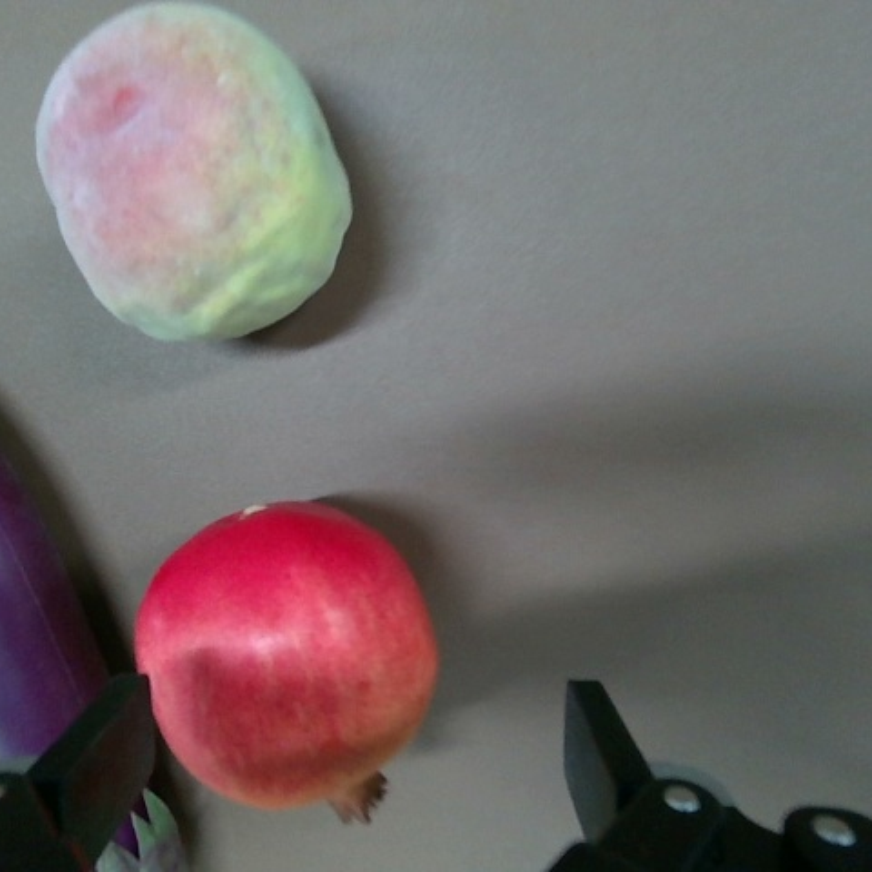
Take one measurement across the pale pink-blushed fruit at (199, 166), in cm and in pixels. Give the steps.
Actual size ≈ 6.5 cm
Edge pixels: (59, 222), (322, 117)
Apparent size = sqrt((322 - 59)^2 + (222 - 117)^2) = 283 px
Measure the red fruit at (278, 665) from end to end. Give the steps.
Actual size ≈ 7.1 cm
Edge pixels: (212, 787), (358, 521)
Apparent size = sqrt((358 - 212)^2 + (787 - 521)^2) = 303 px
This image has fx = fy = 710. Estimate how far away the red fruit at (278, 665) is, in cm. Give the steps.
Distance from the camera = focal length * actual size / apparent size = 710 * 7.1 / 303 = 16.6 cm
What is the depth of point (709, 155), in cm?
19.3
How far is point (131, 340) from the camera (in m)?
0.228
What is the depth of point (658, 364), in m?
0.202
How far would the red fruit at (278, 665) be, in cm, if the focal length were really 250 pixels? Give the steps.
Distance from the camera = focal length * actual size / apparent size = 250 * 7.1 / 303 = 5.9 cm
